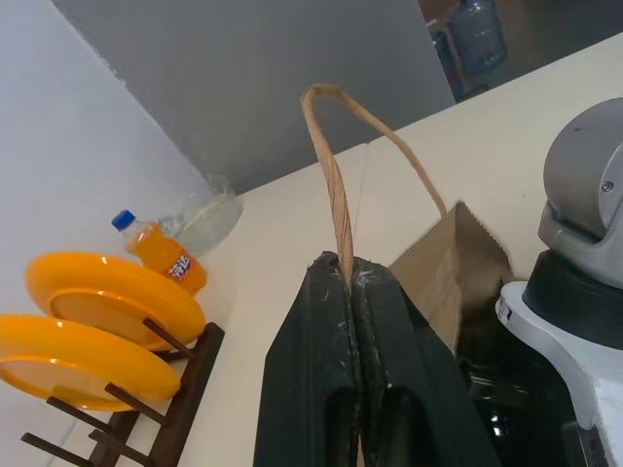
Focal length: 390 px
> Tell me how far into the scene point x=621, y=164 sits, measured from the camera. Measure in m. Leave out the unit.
0.130
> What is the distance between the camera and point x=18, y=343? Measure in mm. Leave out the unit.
289
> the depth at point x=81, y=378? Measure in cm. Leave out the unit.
33.0
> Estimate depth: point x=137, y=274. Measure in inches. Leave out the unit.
14.2
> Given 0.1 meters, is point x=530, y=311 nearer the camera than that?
Nope
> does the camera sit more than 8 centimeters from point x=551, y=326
Yep
